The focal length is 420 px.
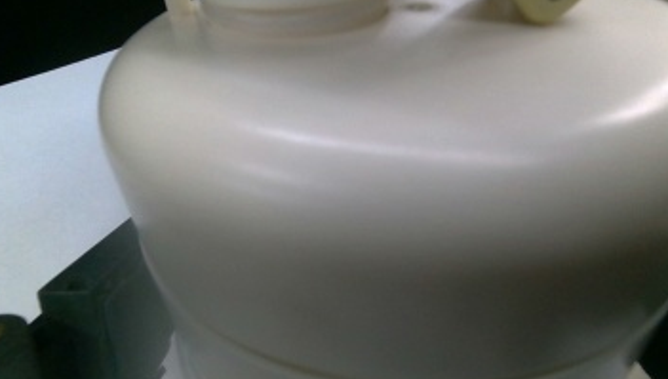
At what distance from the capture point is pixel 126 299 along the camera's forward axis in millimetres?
66

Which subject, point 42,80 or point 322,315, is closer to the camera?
point 322,315

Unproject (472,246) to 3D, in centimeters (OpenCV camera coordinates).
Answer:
(1.6, 0.7, 4.8)

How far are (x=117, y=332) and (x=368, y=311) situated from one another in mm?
40

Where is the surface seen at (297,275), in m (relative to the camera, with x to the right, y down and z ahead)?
(-0.004, 0.011, 0.052)

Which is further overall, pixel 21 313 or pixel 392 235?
pixel 21 313

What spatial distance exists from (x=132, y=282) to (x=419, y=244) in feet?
0.15

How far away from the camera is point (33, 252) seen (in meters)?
0.19

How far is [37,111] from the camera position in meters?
0.31

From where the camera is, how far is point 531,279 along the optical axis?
4.8 cm

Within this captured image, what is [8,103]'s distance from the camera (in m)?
0.32

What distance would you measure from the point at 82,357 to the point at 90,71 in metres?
0.38

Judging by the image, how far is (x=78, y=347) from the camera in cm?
6.3

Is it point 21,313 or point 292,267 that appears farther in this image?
point 21,313

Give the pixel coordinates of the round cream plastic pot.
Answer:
[421, 197]

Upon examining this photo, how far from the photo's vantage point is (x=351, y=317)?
52mm

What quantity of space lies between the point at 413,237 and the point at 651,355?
5.7cm

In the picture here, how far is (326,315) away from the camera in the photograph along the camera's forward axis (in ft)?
0.17
